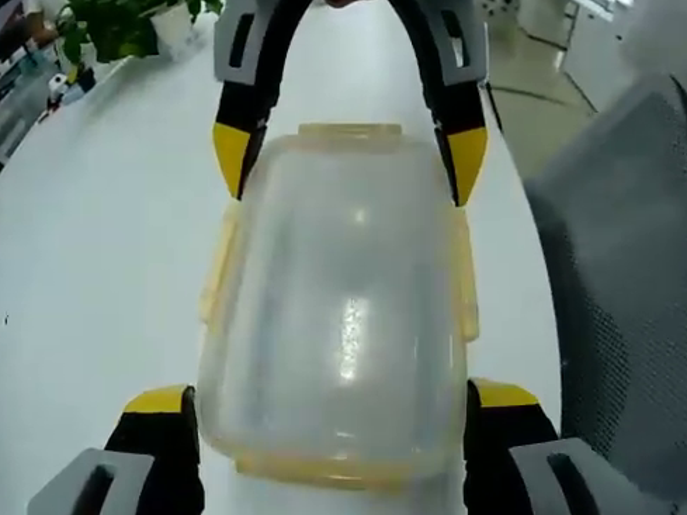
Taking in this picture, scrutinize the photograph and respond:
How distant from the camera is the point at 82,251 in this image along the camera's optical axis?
0.756 feet

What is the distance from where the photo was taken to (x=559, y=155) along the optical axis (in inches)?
7.77

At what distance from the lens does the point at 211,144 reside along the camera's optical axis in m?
0.280

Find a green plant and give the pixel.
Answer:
(132, 7)

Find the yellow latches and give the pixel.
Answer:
(215,279)

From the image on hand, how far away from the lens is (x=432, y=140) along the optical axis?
26.3 centimetres

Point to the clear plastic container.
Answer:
[339,318]

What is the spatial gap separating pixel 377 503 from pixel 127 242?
297 mm

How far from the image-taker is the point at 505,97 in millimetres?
1525

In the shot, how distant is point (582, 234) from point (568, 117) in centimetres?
209.0

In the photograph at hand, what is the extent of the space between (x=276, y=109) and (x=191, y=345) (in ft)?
0.849

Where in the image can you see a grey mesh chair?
[638, 304]

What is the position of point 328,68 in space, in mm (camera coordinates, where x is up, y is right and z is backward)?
(250, -18, -338)

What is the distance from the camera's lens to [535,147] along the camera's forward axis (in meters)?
1.326

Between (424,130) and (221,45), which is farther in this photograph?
(424,130)

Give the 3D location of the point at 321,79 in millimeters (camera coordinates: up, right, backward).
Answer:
(222, -26, -325)

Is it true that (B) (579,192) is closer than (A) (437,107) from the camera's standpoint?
No

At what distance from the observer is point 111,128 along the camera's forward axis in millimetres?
336

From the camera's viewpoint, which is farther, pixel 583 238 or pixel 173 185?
pixel 173 185

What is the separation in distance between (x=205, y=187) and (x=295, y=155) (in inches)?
4.36

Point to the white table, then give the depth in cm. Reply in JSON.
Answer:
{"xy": [83, 290], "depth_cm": 20.9}

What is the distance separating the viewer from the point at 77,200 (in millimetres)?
268
